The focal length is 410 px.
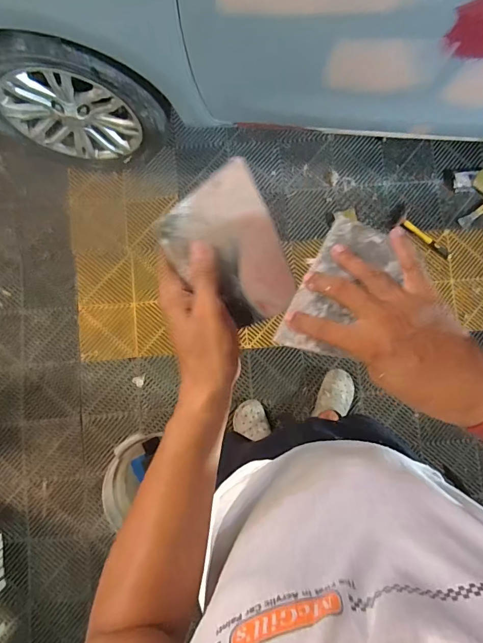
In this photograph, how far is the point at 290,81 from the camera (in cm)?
113.5

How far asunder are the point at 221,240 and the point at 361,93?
1010 millimetres

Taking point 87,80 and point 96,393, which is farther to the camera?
point 96,393

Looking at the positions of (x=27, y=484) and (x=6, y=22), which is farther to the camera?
(x=27, y=484)

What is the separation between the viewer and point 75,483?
55.11 inches

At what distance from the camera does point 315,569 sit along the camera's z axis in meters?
0.274

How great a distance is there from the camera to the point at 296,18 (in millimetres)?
935

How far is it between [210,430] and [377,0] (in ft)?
3.180

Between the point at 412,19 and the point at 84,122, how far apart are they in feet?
3.138

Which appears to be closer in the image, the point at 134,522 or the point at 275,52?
the point at 134,522

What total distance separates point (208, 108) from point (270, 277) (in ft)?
3.338

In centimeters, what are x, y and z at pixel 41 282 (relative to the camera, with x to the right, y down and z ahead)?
(-73.8, -14.0, 152.3)

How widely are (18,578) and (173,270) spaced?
149.1 cm

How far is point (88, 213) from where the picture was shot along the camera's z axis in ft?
5.192

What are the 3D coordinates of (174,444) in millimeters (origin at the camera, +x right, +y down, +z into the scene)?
(-60, 110, 358)

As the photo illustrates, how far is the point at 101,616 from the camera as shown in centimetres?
33.1

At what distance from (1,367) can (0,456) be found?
306mm

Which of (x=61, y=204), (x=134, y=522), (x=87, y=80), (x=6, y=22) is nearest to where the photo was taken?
(x=134, y=522)

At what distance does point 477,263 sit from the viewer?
62.25 inches

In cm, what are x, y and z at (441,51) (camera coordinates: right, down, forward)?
(45.6, -61.3, 95.4)

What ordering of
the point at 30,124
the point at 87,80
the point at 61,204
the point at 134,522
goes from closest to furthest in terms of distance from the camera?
the point at 134,522
the point at 87,80
the point at 30,124
the point at 61,204

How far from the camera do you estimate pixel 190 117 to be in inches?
50.23

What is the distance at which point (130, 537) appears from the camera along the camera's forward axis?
1.138 ft
